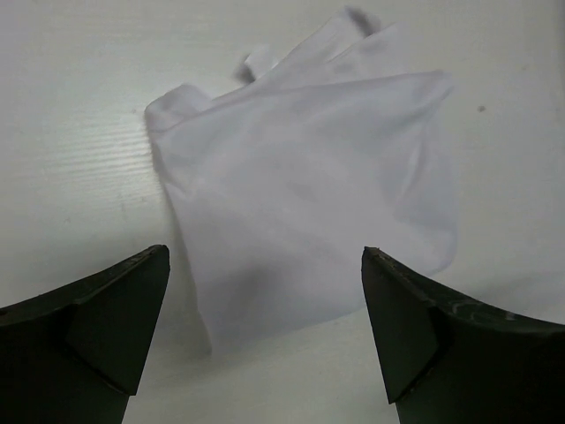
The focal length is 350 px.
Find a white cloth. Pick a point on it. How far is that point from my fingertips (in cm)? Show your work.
Where the fingertips would meet: at (263, 254), depth: about 14.9 cm
White cloth: at (319, 162), depth: about 28.9 cm
Forward = object depth - fingertip depth = 28.9 - 14.9 = 14.0 cm
Right of the fingertips: about 4.1 cm
Down from the fingertips: about -6.0 cm
Distance = sqrt(forward^2 + right^2 + down^2) = sqrt(14.0^2 + 4.1^2 + (-6.0)^2) = 15.8 cm
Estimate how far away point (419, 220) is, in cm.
32.5
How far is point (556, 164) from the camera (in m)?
0.379
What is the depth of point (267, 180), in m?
0.276
